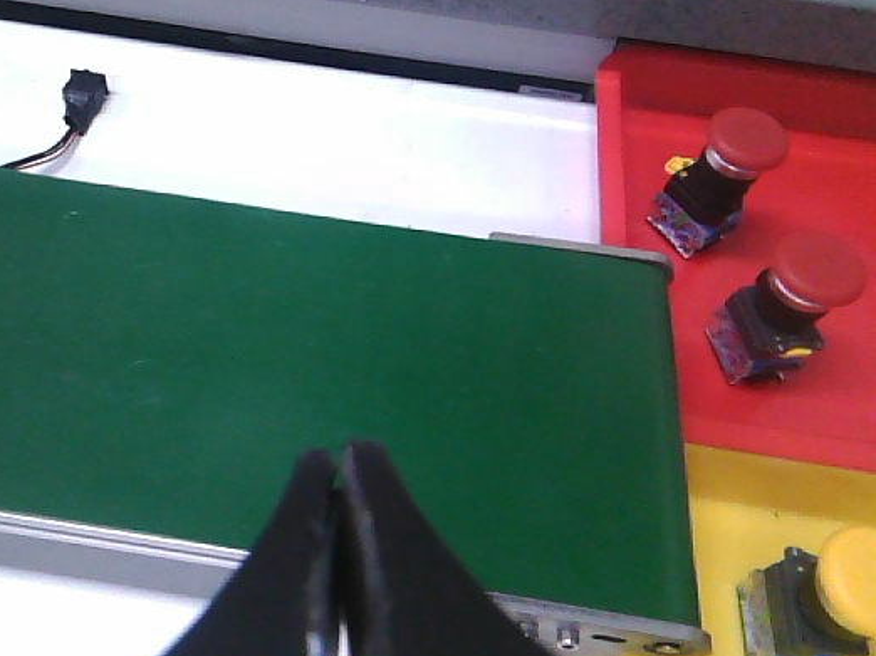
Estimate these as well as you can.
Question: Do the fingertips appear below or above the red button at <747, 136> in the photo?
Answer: below

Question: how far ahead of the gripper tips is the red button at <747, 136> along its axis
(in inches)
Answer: 11.5 inches

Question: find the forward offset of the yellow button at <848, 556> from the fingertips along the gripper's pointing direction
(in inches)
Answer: 5.2 inches

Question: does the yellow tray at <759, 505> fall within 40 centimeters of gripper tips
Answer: yes

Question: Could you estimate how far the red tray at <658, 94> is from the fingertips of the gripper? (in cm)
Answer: 44.5 centimeters

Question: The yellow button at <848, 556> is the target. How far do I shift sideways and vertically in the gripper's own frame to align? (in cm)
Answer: right 16.8 centimeters; down 11.2 centimeters

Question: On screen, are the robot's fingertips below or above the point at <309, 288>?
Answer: below

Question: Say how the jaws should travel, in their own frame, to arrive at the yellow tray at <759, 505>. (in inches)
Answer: right 7.1 inches; down 5.7 inches; forward 8.2 inches

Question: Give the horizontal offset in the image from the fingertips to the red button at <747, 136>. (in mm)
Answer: right 188 millimeters

